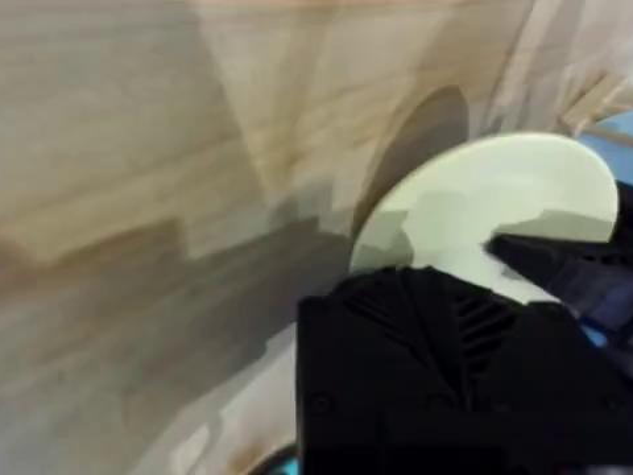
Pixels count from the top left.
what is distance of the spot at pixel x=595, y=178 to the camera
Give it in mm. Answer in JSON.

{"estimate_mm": 207}

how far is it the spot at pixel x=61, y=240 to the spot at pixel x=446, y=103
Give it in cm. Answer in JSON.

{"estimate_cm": 16}

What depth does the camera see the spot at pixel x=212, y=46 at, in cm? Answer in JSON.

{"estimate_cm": 10}

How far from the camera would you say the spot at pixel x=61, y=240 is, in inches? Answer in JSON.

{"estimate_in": 4}

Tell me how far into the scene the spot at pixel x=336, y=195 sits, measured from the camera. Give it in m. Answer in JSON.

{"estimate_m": 0.17}

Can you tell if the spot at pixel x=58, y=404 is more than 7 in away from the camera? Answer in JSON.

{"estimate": false}

